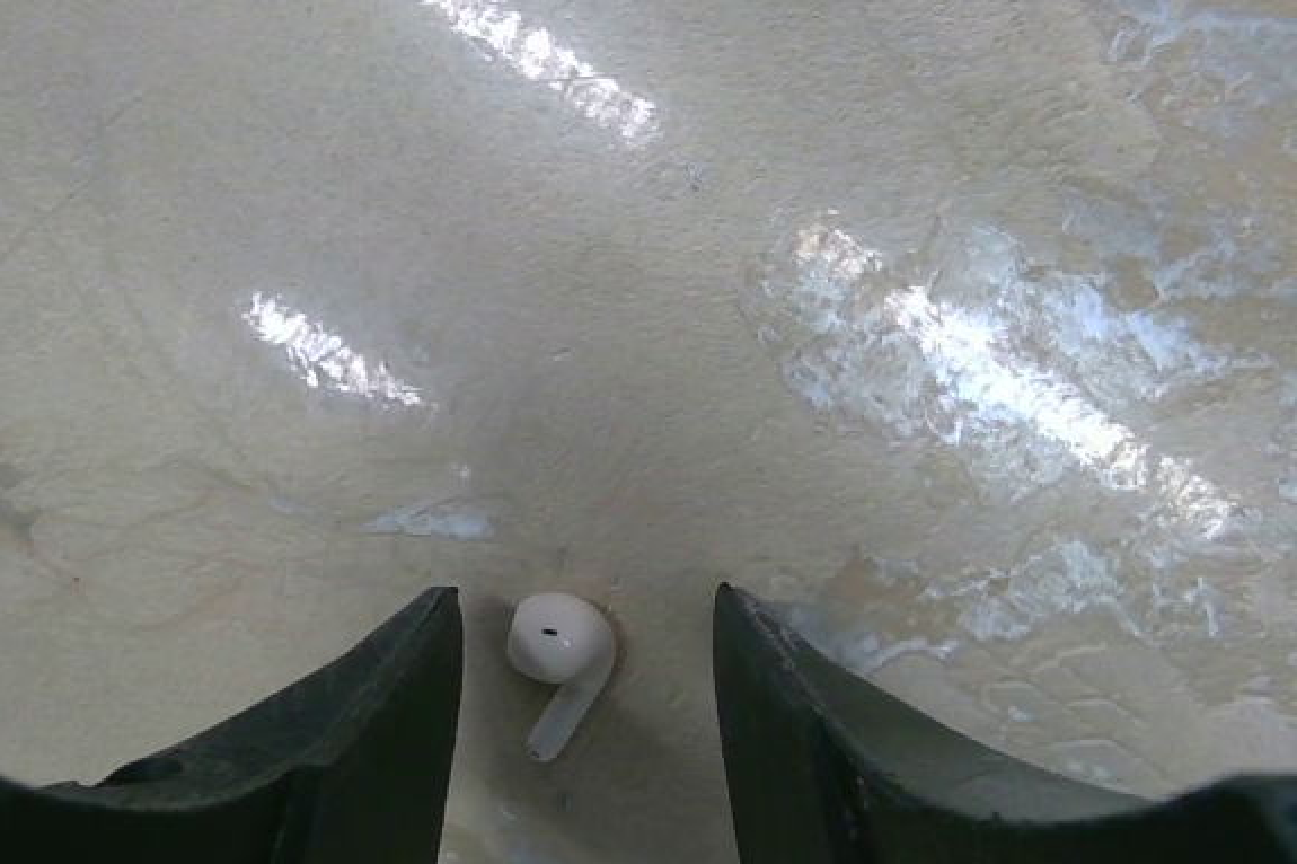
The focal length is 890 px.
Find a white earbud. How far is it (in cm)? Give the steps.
Pixel: (562, 639)
Edge pixels: (561, 594), (561, 747)
Size in pixels = 747 - 594 = 153 px
True size ~ 2.8 cm
Depth = focal length * true size / size in pixels = 890 * 2.8 / 153 = 16.3 cm
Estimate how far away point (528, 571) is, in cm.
15.7
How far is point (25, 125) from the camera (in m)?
0.160
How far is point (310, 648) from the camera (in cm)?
16.7
